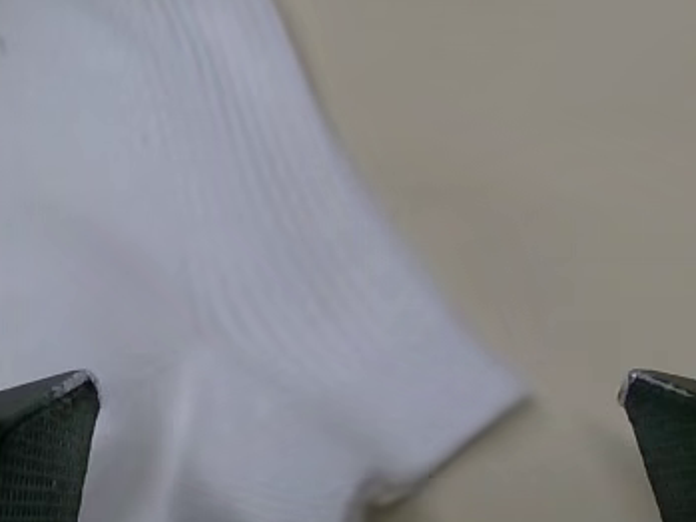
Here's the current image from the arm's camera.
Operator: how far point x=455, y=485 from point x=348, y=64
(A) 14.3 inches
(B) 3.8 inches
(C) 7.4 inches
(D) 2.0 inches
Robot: B
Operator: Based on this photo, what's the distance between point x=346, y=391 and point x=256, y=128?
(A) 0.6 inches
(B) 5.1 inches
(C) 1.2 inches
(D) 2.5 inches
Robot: D
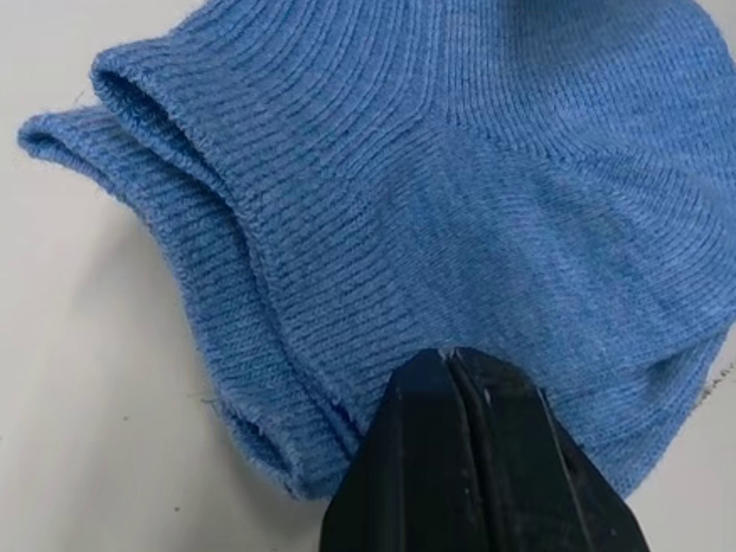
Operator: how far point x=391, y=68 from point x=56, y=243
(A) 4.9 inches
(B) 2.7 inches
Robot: B
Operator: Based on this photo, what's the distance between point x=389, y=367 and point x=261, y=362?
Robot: 0.7 inches
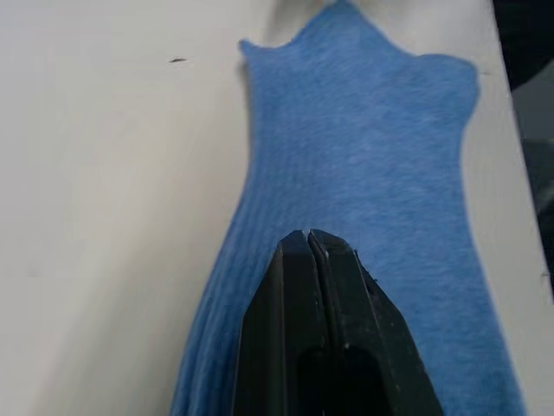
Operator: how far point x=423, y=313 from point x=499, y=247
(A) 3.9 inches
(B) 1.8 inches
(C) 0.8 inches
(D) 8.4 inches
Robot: B
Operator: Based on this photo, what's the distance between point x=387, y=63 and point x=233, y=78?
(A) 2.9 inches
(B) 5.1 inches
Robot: A
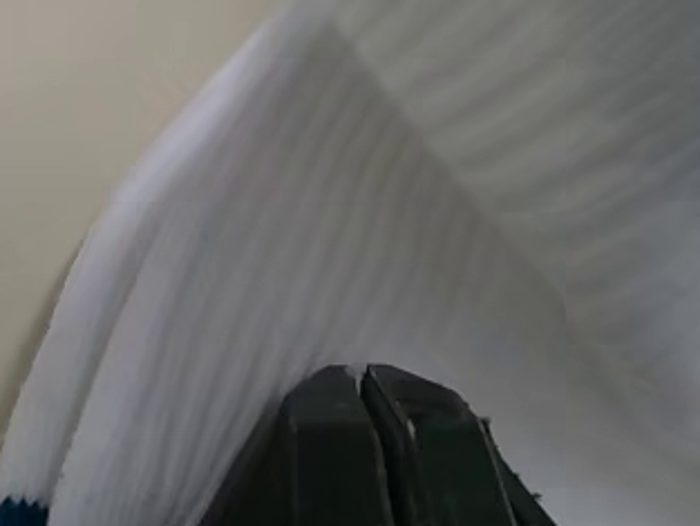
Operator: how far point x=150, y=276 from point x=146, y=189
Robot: 0.5 inches
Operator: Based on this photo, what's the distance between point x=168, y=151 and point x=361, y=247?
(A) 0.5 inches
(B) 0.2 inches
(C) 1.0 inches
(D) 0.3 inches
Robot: C
